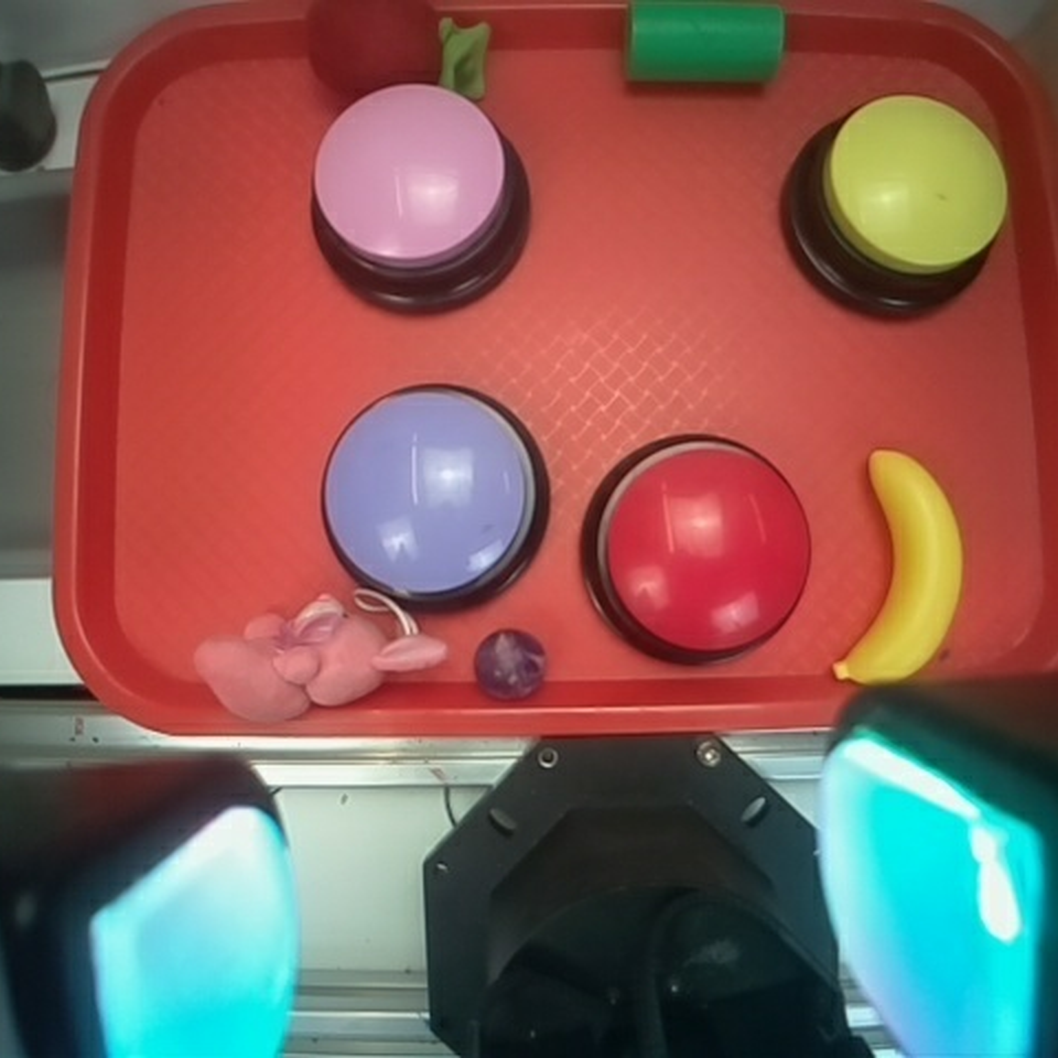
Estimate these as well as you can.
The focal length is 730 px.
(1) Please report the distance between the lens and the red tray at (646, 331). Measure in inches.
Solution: 11.6 in
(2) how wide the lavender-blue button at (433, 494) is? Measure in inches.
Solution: 3.1 in
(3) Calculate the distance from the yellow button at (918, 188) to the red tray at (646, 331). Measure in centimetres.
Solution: 11.3 cm
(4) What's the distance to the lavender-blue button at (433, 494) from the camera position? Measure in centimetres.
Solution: 25.5 cm
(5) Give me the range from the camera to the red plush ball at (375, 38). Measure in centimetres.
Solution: 26.3 cm
